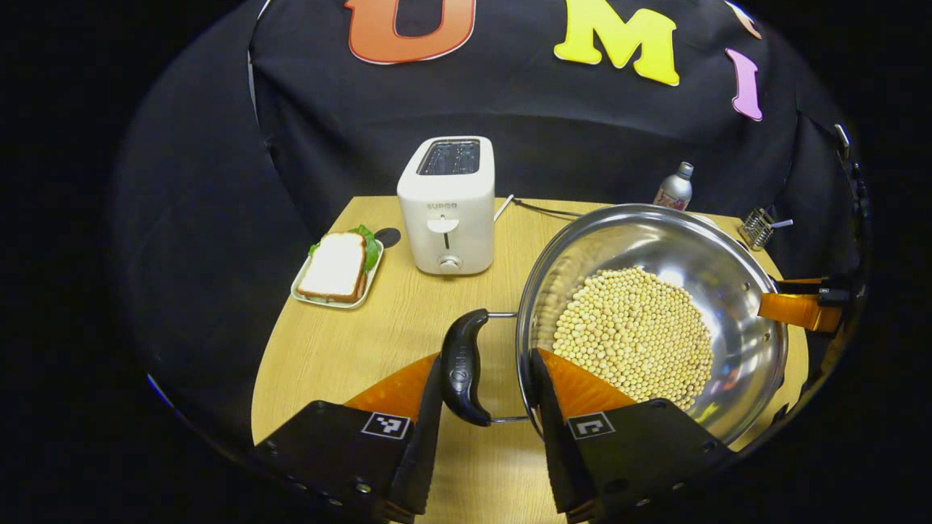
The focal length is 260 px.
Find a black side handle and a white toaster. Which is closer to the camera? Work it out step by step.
Black side handle: pixel (460, 352), depth ≈ 12.4 cm
White toaster: pixel (445, 185), depth ≈ 21.8 cm
Comparison: 12.4 < 21.8
Answer: black side handle
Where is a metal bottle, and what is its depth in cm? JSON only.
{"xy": [676, 189], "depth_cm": 39.3}
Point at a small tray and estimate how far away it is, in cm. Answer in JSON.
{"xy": [301, 298], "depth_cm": 25.0}
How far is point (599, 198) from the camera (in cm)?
60.4
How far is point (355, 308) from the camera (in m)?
0.255
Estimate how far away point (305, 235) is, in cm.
51.6
